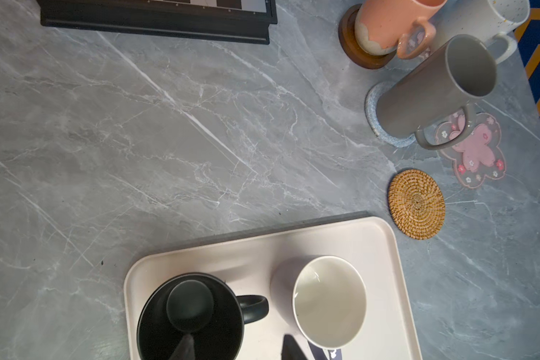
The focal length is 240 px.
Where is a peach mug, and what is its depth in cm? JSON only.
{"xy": [390, 19], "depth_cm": 34.9}
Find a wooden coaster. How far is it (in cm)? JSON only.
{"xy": [371, 62], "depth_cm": 40.9}
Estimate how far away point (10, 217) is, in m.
0.284
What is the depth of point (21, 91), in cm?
30.6
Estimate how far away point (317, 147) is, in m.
0.377
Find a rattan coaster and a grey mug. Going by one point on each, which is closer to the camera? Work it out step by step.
Rattan coaster: pixel (417, 202), depth ~ 39.3 cm
Grey mug: pixel (436, 92), depth ~ 30.9 cm
Depths: 30.9 < 39.3
Closer to the camera: grey mug
